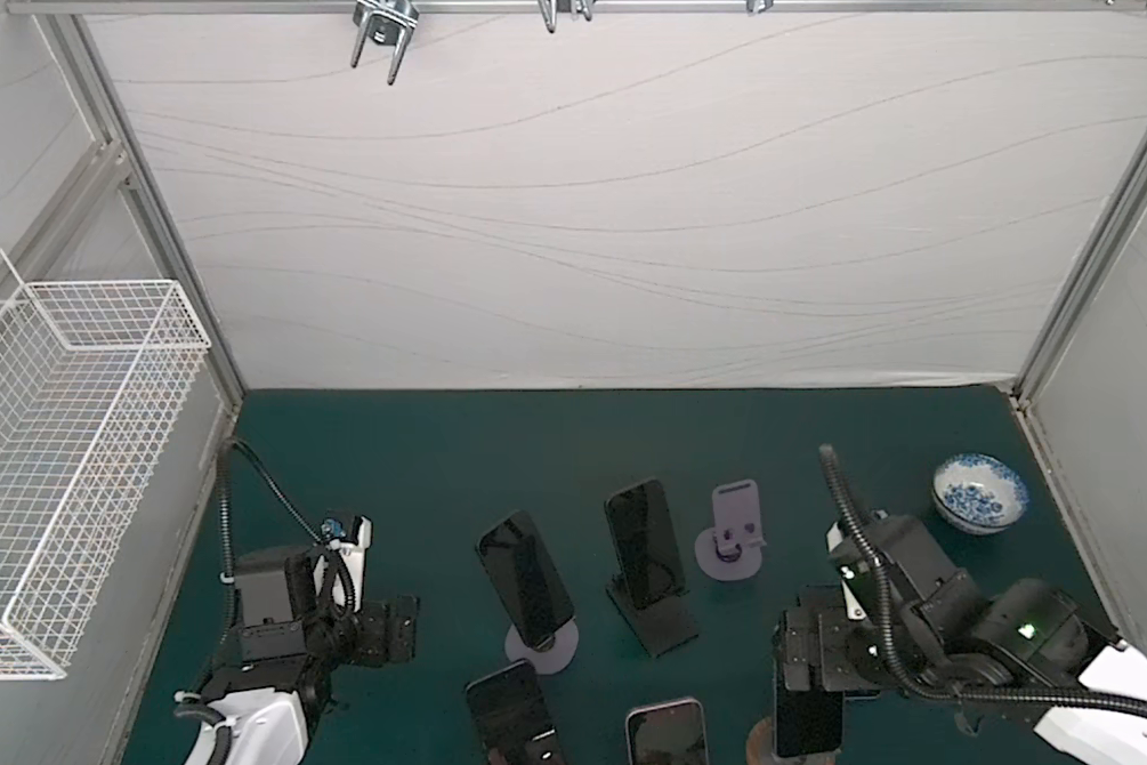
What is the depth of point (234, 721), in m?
0.569
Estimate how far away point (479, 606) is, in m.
0.886
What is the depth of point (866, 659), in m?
0.642
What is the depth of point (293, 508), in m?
0.769
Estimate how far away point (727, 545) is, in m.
1.010
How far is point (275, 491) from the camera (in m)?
0.762
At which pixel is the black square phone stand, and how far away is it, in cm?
(661, 618), 99.3 cm
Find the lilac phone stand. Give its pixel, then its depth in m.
(732, 549), 1.007 m
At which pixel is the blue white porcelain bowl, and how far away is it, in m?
(974, 493), 1.110 m
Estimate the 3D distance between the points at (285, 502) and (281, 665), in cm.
18.1
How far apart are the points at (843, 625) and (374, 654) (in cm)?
43.5
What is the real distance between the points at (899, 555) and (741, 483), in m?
0.430
